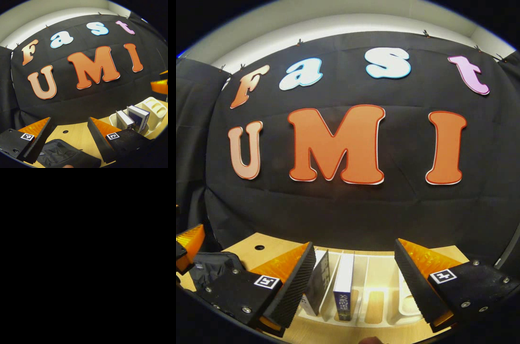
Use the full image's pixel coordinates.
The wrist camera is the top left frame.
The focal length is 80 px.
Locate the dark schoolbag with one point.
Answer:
[69,154]

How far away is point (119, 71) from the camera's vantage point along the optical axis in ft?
1.931

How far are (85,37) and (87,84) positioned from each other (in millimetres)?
458

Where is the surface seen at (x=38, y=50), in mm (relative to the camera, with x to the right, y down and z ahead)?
(-442, -396, 585)

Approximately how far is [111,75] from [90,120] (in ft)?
1.732

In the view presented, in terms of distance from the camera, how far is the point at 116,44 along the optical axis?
0.545 meters

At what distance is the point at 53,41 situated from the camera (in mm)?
558

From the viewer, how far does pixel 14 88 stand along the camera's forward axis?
0.634m

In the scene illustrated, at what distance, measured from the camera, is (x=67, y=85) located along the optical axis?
1.993ft

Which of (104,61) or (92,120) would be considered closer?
(92,120)

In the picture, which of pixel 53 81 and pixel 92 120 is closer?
pixel 92 120

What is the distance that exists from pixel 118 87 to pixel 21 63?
106.1cm

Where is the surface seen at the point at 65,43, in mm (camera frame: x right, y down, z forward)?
(-142, -410, 557)

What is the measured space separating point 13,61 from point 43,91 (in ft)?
2.200

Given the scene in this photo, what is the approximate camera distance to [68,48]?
1.845 feet

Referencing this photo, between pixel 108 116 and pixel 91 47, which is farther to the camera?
pixel 108 116

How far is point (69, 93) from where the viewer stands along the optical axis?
2.027 feet

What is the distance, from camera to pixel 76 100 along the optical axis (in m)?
0.629

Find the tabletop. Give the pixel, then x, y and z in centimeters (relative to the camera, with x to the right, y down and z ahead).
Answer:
[78,132], at (-2.5, 48.8, 54.0)
